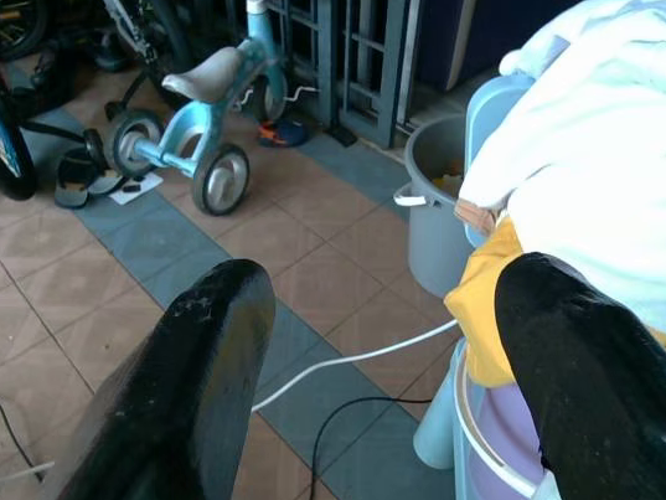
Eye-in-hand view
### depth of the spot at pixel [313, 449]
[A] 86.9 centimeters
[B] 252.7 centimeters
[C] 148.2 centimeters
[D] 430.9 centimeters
A

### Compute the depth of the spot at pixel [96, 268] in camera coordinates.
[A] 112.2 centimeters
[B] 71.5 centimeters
A

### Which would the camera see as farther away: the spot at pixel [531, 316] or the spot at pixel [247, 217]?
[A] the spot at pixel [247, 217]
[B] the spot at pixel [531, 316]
A

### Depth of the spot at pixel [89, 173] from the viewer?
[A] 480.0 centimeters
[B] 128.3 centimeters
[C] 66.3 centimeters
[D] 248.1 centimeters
B

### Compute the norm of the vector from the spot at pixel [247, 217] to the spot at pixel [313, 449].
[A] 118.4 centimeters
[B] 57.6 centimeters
B

